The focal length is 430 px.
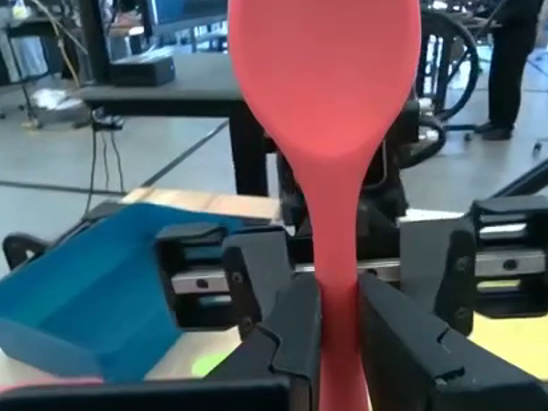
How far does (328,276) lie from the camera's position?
0.099 m

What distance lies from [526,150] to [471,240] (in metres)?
3.795

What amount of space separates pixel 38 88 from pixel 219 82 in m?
4.610

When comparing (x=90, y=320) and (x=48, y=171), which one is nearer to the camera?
(x=90, y=320)

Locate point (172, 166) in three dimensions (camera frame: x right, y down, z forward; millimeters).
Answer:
(-763, -297, 3330)

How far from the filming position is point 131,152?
3.607m

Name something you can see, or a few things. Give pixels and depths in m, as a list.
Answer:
- red spoon (324, 116): 0.097 m

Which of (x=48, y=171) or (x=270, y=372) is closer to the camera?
(x=270, y=372)

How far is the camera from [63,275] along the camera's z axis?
20.96 inches

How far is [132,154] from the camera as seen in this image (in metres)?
3.573

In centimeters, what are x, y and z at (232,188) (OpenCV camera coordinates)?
(-27.0, -11.0, 290.1)

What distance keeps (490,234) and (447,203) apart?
2.669 meters

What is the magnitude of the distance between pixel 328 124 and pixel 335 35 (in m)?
0.019

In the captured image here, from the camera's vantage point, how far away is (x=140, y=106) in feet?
3.290

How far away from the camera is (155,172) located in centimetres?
320.7

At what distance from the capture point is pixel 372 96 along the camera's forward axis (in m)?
0.096

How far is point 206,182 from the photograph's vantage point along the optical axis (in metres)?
3.019

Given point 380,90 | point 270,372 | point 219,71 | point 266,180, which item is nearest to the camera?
point 270,372
